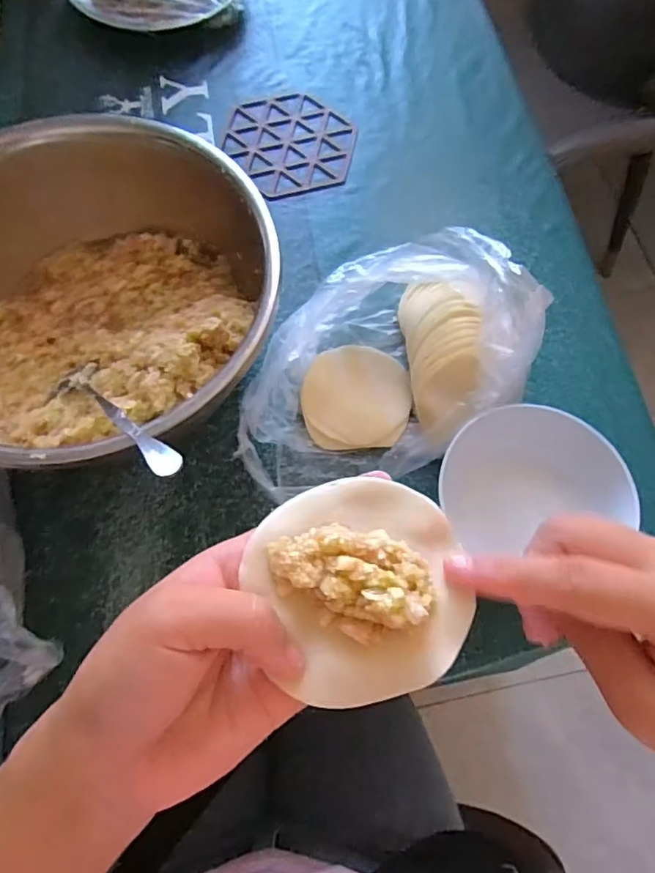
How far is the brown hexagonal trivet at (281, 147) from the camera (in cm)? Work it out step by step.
Opposite edges: (221, 147), (355, 147)
Actual size: about 13.0 cm
Apparent size = 355 - 221 = 134 px
Focal length: about 550 px
Distance = focal length * actual size / apparent size = 550 * 13.0 / 134 = 53.4 cm
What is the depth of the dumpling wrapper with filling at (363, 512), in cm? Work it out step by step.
Opposite edges: (315, 487), (406, 695)
Actual size: about 8.2 cm
Apparent size = sqrt((406 - 315)^2 + (695 - 487)^2) = 227 px
Distance = focal length * actual size / apparent size = 550 * 8.2 / 227 = 19.9 cm
